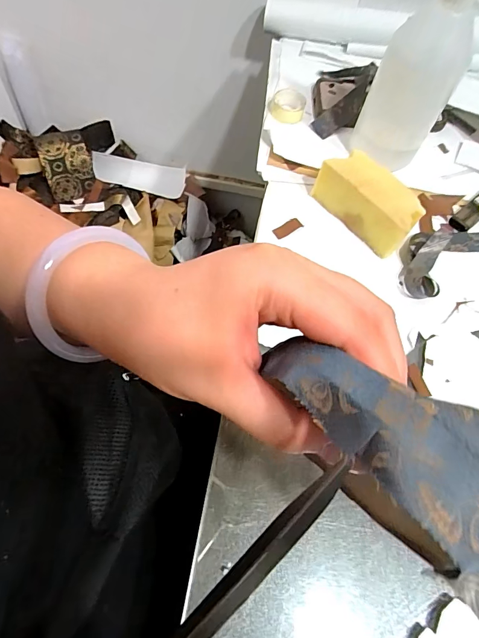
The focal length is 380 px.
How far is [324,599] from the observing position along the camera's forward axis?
270 mm

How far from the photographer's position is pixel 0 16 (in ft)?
1.953

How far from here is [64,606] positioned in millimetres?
263

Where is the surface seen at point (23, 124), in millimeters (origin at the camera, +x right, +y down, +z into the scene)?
(-448, -404, 790)

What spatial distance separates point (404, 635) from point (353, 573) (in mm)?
46

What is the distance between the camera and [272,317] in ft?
0.491

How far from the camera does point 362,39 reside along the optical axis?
0.554m

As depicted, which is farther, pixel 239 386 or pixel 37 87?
pixel 37 87

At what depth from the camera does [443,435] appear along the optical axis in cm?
11.0

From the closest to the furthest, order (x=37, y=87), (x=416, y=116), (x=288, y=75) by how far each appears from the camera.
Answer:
1. (x=416, y=116)
2. (x=288, y=75)
3. (x=37, y=87)

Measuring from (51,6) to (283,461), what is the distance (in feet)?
2.159

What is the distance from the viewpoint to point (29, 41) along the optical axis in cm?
62.6

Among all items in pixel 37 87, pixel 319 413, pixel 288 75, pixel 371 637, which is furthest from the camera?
pixel 37 87

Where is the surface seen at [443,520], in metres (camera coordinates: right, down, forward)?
(0.053, 0.053, 0.099)

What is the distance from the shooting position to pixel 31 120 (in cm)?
78.5

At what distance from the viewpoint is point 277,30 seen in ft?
1.775

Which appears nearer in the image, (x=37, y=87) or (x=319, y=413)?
(x=319, y=413)

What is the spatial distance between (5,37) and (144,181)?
32.0cm

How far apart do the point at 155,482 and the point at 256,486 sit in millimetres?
112

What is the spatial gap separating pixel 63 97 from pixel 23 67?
72 millimetres

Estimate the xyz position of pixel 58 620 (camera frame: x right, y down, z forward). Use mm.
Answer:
(-122, 203, 256)

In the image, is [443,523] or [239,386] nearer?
[443,523]

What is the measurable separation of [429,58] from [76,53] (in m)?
0.541
